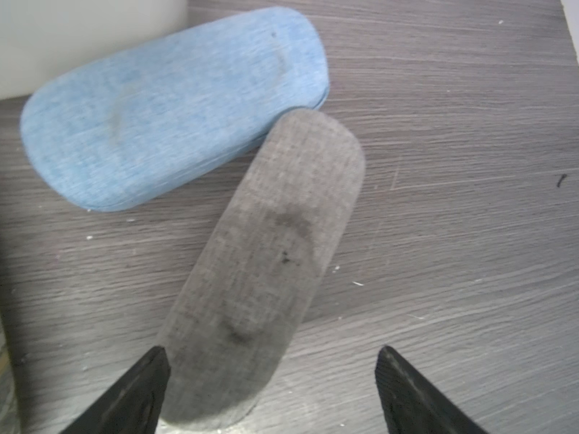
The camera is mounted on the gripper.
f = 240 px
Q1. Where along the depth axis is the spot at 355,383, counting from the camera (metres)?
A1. 0.152 m.

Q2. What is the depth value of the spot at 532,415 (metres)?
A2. 0.181 m.

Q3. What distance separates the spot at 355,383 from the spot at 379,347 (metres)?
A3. 0.025 m.

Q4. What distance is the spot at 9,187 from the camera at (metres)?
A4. 0.118 m.

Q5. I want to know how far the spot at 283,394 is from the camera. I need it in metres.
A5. 0.140 m.

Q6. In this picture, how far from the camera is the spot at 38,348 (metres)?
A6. 0.113 m.

